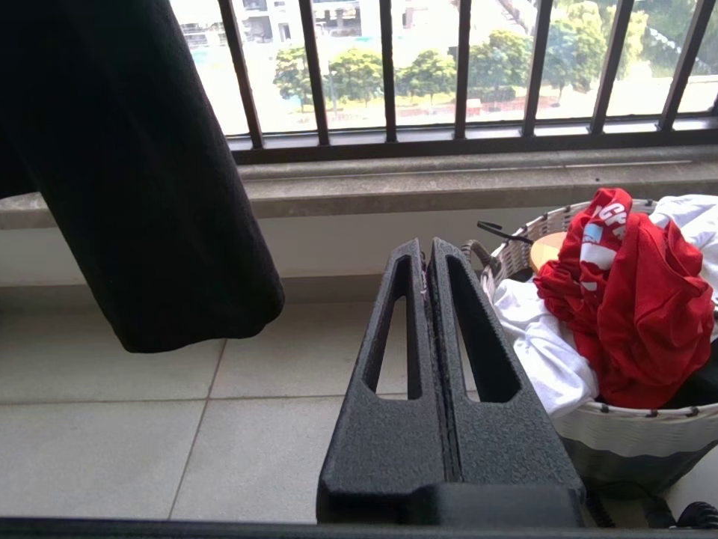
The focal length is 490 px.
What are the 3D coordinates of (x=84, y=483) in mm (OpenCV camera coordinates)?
(-459, 359, 826)

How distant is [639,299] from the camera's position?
0.456m

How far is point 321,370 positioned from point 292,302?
0.658ft

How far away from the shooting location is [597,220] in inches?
19.89

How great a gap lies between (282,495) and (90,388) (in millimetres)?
465

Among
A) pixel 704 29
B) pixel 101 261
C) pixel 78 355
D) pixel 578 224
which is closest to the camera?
pixel 101 261

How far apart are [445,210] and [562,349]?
0.438 metres

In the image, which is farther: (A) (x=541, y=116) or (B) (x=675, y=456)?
(A) (x=541, y=116)

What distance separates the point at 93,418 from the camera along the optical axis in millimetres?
919

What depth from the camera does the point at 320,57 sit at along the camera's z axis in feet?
2.803

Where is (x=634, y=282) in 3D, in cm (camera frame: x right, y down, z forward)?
(27.0, 1.3, 46.6)

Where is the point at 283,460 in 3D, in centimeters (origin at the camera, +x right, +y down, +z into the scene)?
(-12.9, 32.0, 82.0)

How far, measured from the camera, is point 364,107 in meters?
0.921

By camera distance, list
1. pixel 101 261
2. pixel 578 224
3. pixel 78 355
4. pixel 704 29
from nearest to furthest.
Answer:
pixel 101 261
pixel 578 224
pixel 704 29
pixel 78 355

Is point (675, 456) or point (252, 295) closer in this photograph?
point (252, 295)

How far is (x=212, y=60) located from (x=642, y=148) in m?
0.801

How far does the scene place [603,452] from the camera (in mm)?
544

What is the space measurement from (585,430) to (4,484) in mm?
924

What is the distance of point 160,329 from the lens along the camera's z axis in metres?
0.334

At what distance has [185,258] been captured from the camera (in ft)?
0.998

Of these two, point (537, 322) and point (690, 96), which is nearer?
point (537, 322)

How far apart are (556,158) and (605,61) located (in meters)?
0.178

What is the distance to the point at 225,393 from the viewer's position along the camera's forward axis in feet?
3.056
